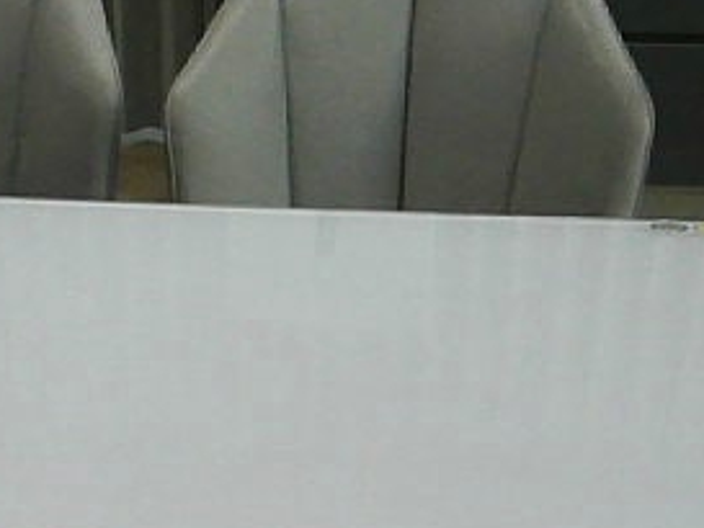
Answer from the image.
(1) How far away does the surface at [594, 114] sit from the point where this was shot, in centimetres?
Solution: 125.7 centimetres
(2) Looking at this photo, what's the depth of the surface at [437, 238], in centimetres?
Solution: 87.2 centimetres
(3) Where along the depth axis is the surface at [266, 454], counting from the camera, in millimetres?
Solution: 564 millimetres
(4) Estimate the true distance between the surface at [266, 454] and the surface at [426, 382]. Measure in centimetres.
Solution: 11.6 centimetres
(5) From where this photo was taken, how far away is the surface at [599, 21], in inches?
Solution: 50.5 inches
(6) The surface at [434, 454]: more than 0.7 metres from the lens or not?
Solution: no
